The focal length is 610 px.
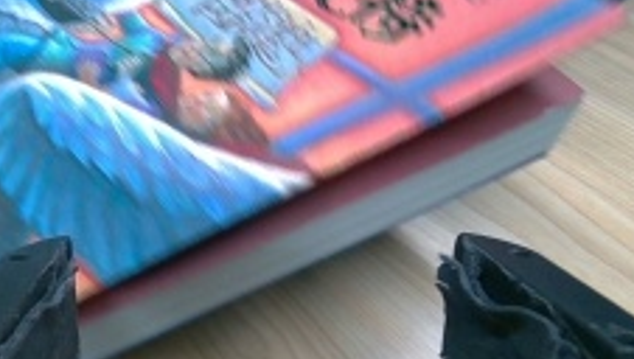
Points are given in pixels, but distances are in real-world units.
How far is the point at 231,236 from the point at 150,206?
0.066ft

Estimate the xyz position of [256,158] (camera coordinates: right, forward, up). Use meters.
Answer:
(-0.015, 0.146, 0.005)

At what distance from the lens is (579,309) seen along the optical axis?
2.99 inches

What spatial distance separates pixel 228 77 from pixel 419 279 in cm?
10.1

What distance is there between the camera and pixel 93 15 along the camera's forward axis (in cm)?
17.8

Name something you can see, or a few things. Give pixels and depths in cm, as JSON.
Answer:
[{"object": "red book", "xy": [79, 105], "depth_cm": 15.5}]

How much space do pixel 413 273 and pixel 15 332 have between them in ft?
0.557

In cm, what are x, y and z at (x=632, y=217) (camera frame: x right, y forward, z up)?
(11.5, 24.9, -1.5)

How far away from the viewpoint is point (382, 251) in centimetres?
22.3

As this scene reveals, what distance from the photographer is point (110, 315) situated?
0.128 m

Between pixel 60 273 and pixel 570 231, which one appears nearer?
pixel 60 273

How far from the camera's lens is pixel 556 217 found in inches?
9.61

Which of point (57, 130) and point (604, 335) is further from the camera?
point (57, 130)

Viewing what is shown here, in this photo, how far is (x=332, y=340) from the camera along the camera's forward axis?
7.78 inches

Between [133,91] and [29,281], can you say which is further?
[133,91]

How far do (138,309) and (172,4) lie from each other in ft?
0.316

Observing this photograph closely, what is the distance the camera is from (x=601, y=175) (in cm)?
26.1

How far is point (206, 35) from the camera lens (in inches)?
6.86
